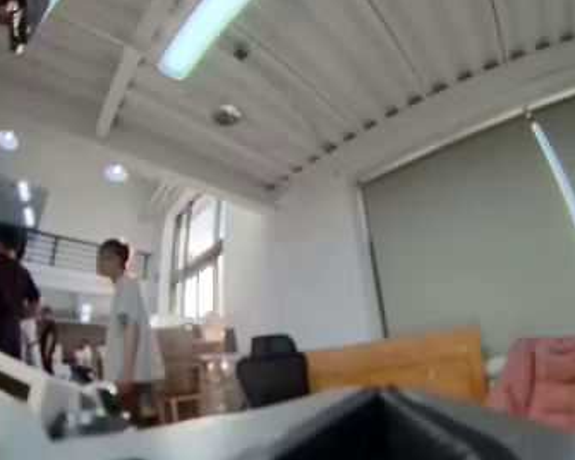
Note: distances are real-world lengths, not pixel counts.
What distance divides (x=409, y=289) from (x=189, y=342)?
2.29 m

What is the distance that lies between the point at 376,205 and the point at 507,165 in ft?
3.96

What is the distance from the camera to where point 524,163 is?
1376mm

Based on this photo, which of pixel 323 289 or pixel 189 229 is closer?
pixel 323 289

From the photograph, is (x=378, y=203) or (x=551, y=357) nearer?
(x=551, y=357)

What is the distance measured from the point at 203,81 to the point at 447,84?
1.92 meters

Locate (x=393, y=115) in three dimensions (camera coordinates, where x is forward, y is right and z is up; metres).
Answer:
(2.138, 0.898, 1.068)

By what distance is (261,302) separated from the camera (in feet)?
9.76

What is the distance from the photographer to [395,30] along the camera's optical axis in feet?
4.75

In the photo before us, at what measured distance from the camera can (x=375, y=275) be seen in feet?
7.09

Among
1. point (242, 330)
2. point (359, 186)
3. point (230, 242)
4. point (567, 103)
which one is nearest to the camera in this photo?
point (567, 103)

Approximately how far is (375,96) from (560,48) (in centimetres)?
159.7

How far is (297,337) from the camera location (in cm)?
242.8

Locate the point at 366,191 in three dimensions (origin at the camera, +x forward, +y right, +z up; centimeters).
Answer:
(248.5, 76.1, 39.8)

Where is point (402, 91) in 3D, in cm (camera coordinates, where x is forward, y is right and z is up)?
(191.7, 88.1, 119.6)

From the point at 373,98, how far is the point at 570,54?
1683mm

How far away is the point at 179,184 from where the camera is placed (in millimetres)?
2692

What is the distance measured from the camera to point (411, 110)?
6.589ft

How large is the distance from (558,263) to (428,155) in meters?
1.42

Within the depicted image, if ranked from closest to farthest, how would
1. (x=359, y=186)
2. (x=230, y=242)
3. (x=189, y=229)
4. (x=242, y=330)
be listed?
(x=359, y=186) → (x=242, y=330) → (x=230, y=242) → (x=189, y=229)

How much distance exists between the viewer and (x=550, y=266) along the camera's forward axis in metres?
1.08

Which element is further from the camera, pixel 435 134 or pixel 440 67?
pixel 435 134

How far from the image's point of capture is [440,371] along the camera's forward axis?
1.28 metres
